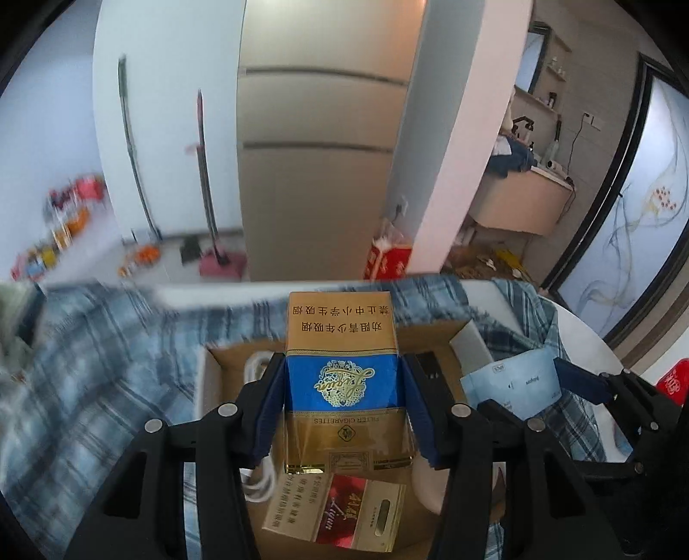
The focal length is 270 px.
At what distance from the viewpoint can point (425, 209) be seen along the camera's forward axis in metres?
1.11

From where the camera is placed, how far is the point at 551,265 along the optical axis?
1494mm

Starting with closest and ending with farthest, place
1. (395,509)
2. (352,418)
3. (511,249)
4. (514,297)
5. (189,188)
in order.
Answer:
(352,418) < (395,509) < (514,297) < (189,188) < (511,249)

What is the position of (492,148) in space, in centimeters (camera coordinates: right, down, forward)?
(64.3, -61.4, 89.5)

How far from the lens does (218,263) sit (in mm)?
1175

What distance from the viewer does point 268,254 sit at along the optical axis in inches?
40.42

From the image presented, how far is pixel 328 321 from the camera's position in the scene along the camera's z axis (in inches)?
4.71

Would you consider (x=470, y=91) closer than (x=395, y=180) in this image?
Yes

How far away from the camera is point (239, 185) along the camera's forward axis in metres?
0.78

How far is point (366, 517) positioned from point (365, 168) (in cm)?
89.5

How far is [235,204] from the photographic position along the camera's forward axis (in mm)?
1330

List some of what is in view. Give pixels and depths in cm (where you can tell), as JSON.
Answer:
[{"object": "white cable", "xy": [259, 478]}, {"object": "open cardboard box", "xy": [233, 358], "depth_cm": 19.0}]

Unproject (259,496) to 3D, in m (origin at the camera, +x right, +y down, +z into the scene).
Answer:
(-0.058, 0.142, 0.135)

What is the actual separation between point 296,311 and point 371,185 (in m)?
0.85

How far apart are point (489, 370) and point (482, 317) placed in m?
0.19

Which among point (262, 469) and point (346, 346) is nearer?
point (346, 346)

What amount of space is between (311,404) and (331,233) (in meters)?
0.95

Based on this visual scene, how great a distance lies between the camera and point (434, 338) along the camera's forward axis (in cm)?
24.1
